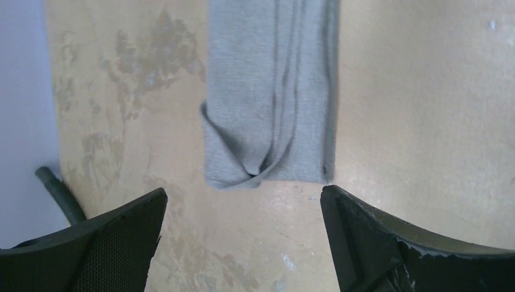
Is the cloth at pixel (x=269, y=106) within a radius of 230 mm around the gripper fingertips? Reply YES or NO.
=> YES
